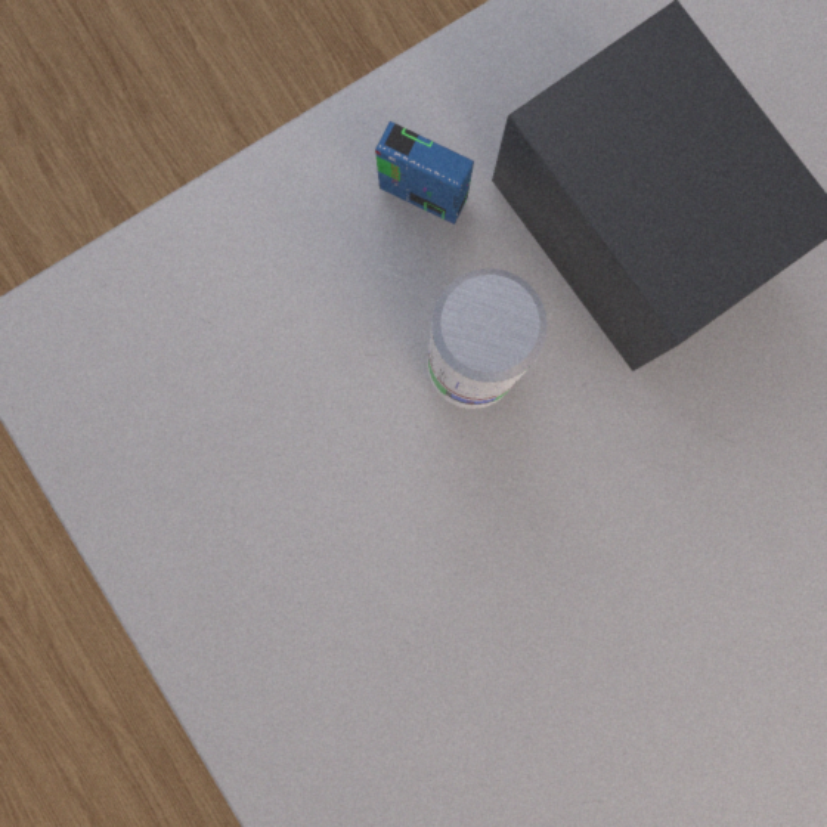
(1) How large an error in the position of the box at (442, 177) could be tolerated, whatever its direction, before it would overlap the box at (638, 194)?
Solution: 1.9 cm
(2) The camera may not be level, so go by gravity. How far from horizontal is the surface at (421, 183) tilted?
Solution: 90°
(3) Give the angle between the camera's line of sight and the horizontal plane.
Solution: 85°
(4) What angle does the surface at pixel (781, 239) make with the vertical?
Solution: 90°
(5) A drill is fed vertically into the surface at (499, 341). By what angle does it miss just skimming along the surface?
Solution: 90°
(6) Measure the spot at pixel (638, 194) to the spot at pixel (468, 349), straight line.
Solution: 12.6 cm
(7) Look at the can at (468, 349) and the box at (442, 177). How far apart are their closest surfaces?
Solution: 6.0 cm
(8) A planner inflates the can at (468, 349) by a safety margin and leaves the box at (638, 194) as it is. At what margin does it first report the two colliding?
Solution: 4.9 cm
